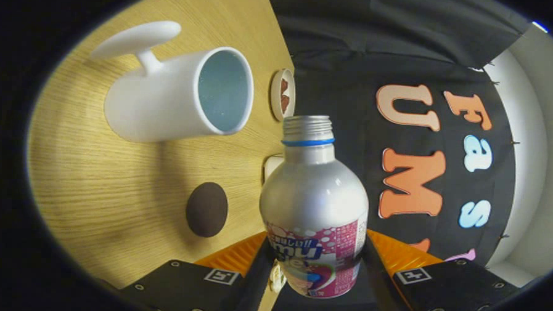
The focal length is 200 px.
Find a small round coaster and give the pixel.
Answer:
[282,94]

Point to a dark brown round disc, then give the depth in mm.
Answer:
(206, 209), 257 mm

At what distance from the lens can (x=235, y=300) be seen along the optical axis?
0.060m

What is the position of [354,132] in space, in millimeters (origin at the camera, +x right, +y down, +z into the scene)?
(331, -118, 812)

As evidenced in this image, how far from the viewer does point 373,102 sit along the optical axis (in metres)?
0.791

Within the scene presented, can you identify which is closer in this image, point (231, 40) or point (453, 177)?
point (231, 40)

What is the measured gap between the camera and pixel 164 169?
180 mm

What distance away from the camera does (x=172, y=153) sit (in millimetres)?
191

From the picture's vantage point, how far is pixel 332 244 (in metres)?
0.096

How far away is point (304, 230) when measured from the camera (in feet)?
0.314

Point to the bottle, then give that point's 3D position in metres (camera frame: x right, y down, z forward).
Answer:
[314, 204], at (0.018, 0.027, 0.095)

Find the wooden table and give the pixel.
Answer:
(98,204)

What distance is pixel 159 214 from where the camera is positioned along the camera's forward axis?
0.168 meters

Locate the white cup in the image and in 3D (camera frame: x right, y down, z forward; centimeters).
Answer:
(178, 96), at (-5.1, -3.4, 9.0)

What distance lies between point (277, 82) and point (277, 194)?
459mm

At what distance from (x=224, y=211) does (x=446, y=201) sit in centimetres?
89.5

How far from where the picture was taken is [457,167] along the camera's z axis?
629 mm

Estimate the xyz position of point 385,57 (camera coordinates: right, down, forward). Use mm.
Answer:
(484, -547, 750)

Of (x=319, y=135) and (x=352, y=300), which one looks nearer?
(x=319, y=135)

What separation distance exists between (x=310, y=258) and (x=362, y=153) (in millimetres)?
778

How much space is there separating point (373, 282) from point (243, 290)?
0.073 meters

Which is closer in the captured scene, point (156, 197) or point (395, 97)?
point (156, 197)
